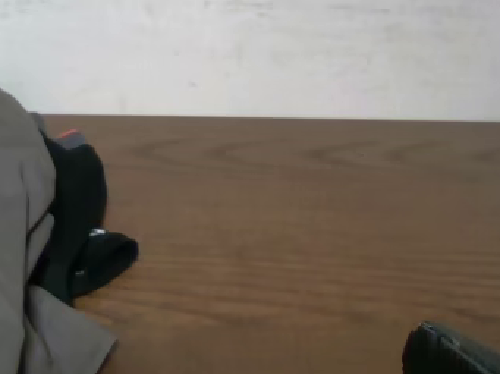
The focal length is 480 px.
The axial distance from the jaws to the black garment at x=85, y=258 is 8.5 inches.
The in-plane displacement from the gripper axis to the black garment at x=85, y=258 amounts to 2.8 inches to the left and 5.2 inches down.
